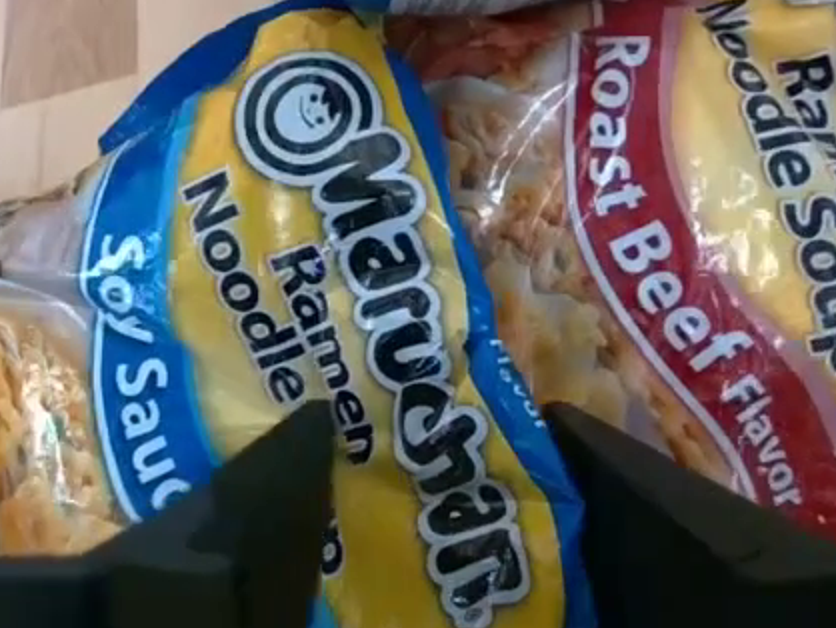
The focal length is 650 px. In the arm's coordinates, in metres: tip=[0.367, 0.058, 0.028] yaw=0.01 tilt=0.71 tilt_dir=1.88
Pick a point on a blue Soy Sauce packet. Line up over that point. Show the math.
Blue Soy Sauce packet: at (331, 297)
Going straight down, the gripper lands at: (442, 430)
Error right in the picture ≈ -0.012 m
Error up in the picture ≈ 0.016 m
Picture right, in the arm's axes = (cos(yaw), sin(yaw)) = (cos(0.01), sin(0.01)) = (1.000, 0.010)
Picture up, in the arm's axes = (-sin(yaw), cos(yaw)) = (-0.010, 1.000)
Move = error right × picture right + error up × picture up = -0.012 × (1.000, 0.010) + 0.016 × (-0.010, 1.000) = (-0.012, 0.016) m
Target = tip + move = (0.367, 0.058) + (-0.012, 0.016) = (0.355, 0.074) m
Distance to move = √((-0.012)² + 0.016²) = 0.02000 m
Lined up before moving (within 0.02 m)? 0.02000 ≥ 0.02, so no
